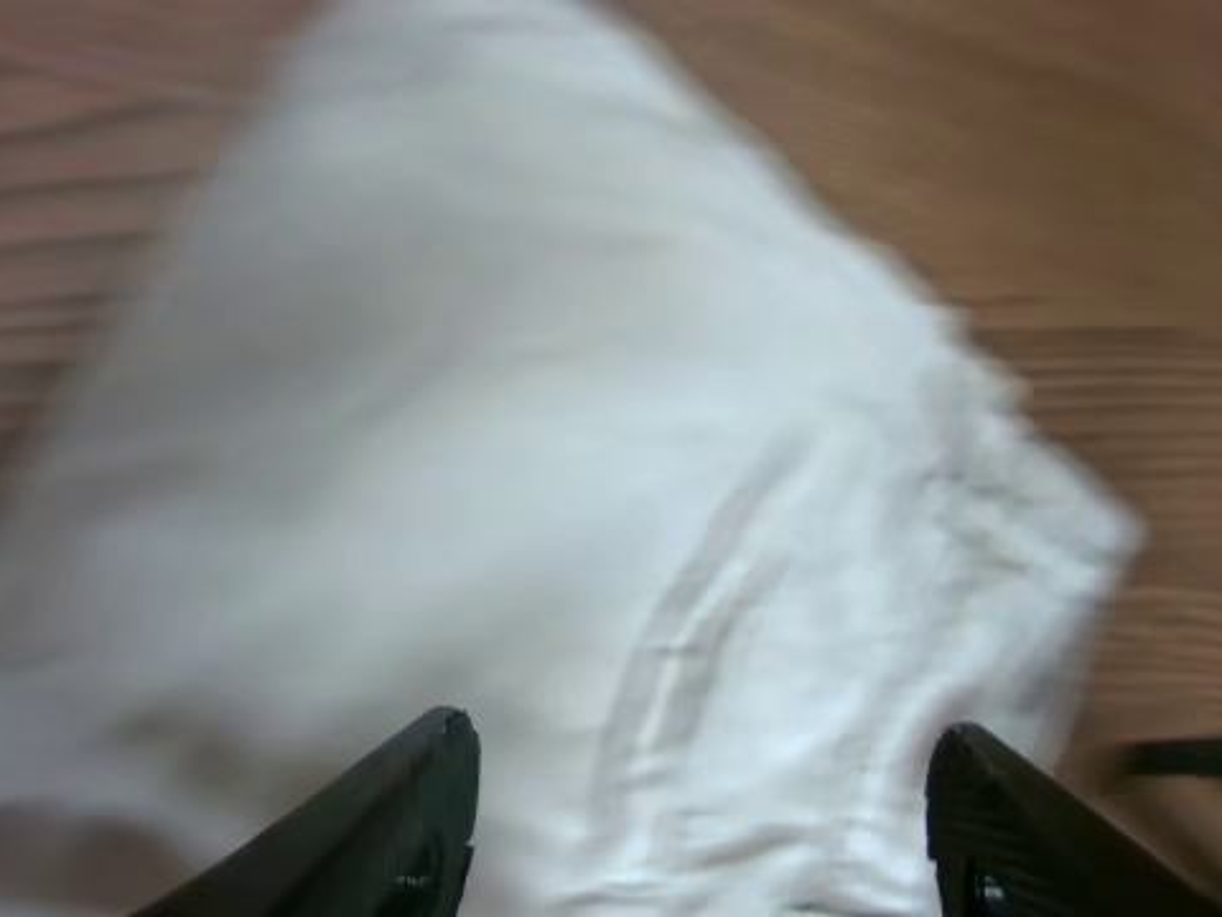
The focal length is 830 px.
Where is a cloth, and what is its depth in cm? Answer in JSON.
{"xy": [540, 447], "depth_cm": 25.0}
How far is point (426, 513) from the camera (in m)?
0.235
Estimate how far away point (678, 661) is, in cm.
27.1
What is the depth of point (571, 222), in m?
0.254
